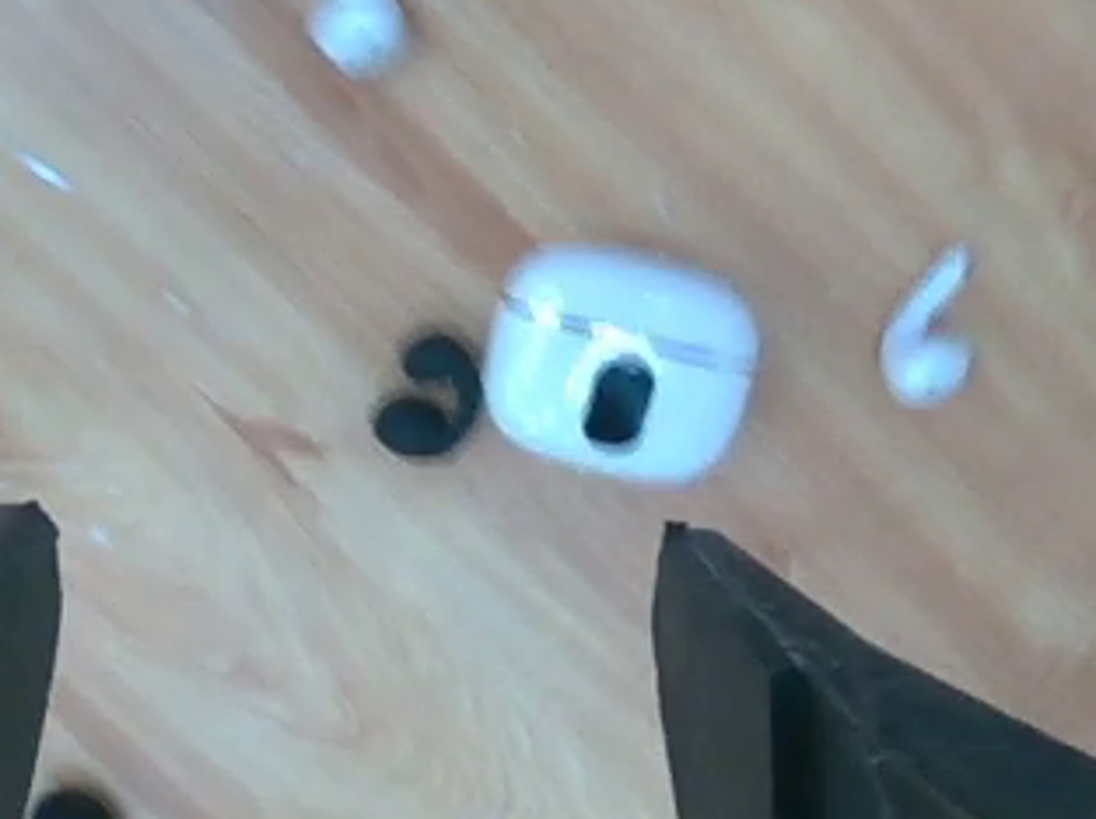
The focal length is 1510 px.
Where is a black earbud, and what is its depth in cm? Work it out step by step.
Pixel: (428, 418)
Endpoints: (408, 456), (460, 341)
Size in pixels = sqrt((460 - 408)**2 + (456 - 341)**2) = 126 px
Real size ~ 2.7 cm
Distance = focal length * real size / size in pixels = 1510 * 2.7 / 126 = 32.4 cm
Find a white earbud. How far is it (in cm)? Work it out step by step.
Pixel: (922, 362)
Endpoints: (926, 274), (926, 404)
Size in pixels = 404 - 274 = 130 px
Real size ~ 2.7 cm
Distance = focal length * real size / size in pixels = 1510 * 2.7 / 130 = 31.4 cm
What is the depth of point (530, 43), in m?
0.310
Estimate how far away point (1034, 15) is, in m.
0.309
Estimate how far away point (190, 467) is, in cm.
32.6
